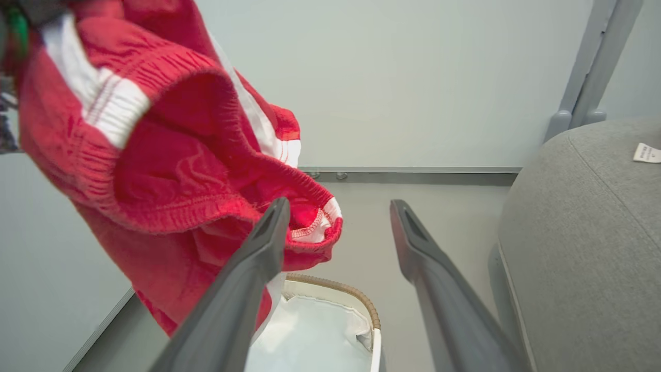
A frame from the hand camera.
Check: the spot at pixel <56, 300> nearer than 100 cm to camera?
Yes.
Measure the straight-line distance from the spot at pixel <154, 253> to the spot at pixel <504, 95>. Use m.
0.687
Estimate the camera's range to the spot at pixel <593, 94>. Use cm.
51.1
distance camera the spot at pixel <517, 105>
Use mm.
565
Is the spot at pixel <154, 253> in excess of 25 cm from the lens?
No.
